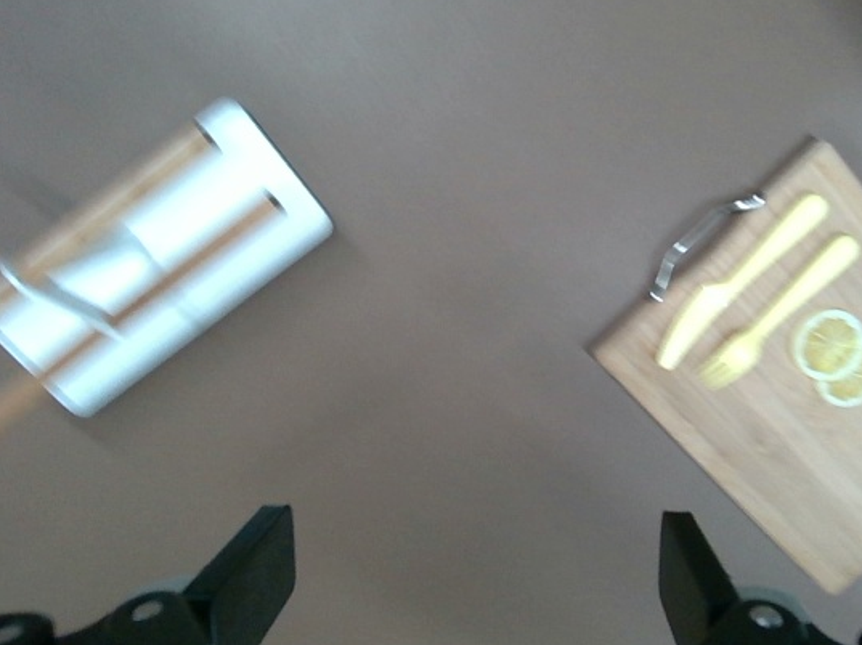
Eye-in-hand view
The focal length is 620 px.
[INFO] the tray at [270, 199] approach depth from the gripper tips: 0.193 m
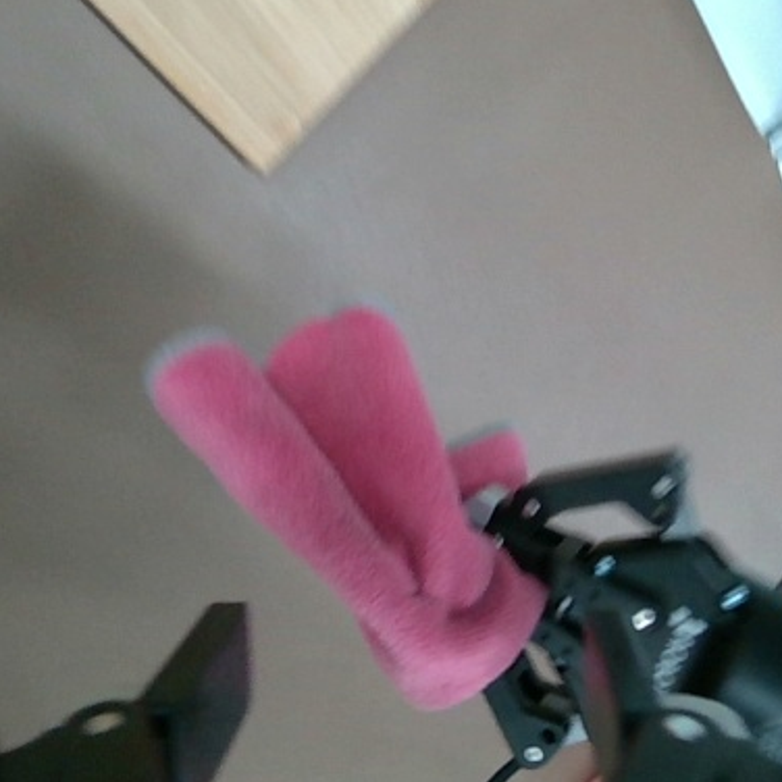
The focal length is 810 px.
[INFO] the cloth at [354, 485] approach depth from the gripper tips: 0.062 m
